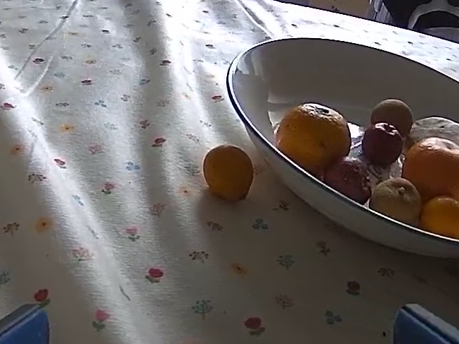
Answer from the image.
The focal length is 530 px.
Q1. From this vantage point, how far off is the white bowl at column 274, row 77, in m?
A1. Close to 0.324 m.

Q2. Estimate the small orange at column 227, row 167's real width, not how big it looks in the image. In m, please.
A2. roughly 0.025 m

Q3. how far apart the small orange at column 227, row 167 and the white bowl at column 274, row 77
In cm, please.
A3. roughly 9.6 cm

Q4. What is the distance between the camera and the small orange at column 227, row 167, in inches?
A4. Approximately 10.0 in.

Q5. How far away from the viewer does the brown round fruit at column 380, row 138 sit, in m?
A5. Its depth is about 0.298 m.

